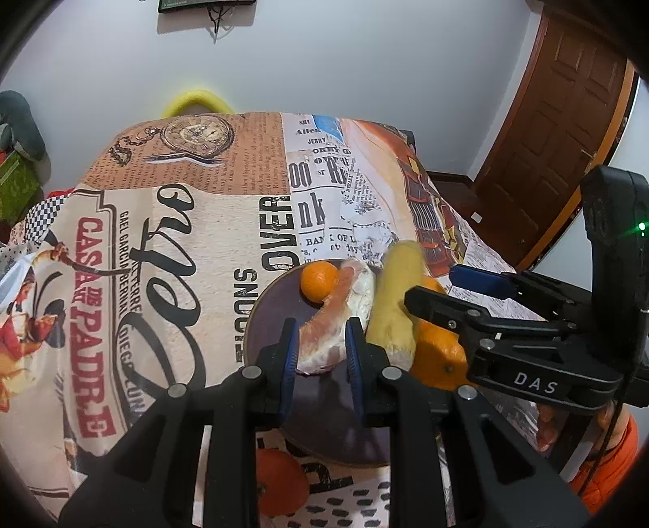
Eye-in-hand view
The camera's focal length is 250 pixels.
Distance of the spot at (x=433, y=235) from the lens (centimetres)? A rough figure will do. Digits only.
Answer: 33
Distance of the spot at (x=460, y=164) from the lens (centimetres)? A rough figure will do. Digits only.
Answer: 176
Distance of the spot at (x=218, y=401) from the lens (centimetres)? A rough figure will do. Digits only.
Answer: 6
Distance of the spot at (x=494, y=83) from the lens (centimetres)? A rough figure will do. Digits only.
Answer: 115
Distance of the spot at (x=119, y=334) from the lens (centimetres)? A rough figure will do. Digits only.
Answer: 15
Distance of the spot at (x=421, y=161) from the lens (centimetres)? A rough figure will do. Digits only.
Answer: 160
